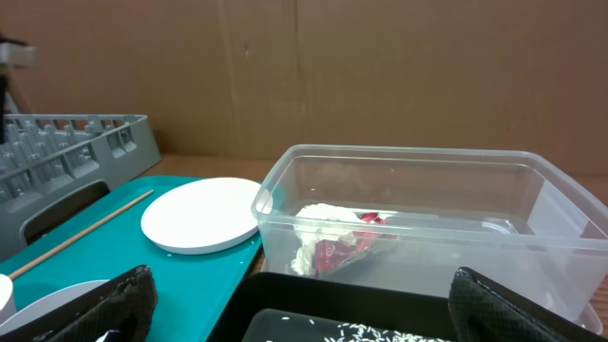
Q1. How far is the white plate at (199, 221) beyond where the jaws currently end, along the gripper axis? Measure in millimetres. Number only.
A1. 303

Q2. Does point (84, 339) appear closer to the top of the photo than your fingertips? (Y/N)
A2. N

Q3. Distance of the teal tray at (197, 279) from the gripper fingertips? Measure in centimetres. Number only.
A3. 29.8

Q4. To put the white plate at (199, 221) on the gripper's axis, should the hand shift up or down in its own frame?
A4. down

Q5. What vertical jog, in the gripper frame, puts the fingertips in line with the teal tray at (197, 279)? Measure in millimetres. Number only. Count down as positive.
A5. 190

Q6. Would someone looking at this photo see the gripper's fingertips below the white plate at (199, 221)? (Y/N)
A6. Y

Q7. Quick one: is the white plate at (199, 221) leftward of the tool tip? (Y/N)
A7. Y

